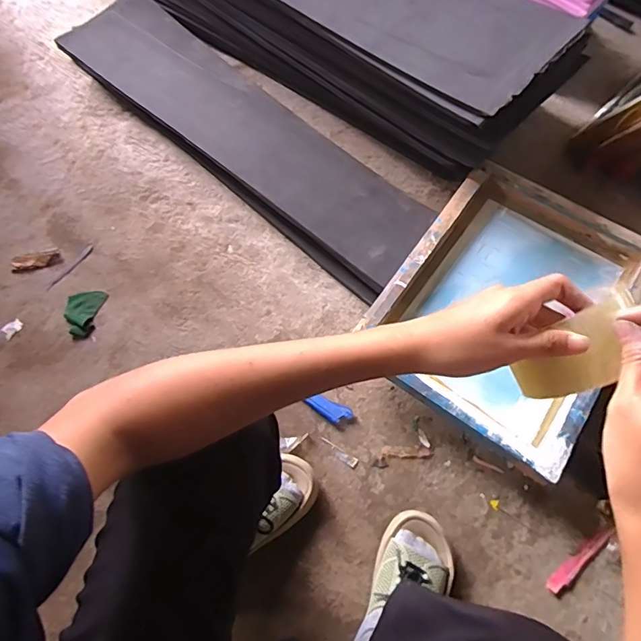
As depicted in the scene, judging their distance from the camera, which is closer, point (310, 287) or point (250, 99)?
point (310, 287)

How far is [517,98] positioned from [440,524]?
25.39 inches

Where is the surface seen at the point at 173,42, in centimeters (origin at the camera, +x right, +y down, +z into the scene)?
(-32.5, -61.3, 105.2)

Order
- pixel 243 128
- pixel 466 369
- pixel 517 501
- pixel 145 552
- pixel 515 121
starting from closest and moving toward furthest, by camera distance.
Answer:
pixel 466 369 → pixel 145 552 → pixel 517 501 → pixel 515 121 → pixel 243 128

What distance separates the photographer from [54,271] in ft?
2.852

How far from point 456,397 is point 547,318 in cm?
39.3

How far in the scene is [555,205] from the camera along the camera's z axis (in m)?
0.846

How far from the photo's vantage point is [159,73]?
1006mm

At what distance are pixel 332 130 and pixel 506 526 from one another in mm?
824

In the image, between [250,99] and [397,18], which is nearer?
[397,18]

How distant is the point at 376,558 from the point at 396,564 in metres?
0.057

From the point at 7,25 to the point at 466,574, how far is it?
150.2 cm

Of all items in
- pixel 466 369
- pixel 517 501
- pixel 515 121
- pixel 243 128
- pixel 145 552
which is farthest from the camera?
pixel 243 128

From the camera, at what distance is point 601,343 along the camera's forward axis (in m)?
0.313

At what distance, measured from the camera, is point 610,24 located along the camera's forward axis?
116.3 centimetres

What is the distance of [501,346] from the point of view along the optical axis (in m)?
0.297

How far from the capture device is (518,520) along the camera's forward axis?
0.705 meters

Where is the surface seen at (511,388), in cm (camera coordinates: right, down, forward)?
(29.1, 10.4, 72.7)

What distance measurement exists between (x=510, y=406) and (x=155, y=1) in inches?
46.77

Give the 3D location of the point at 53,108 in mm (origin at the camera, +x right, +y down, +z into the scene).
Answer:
(-581, -461, 1036)

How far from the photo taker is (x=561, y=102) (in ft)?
3.545

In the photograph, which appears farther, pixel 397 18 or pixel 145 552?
pixel 397 18

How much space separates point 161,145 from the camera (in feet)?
3.253
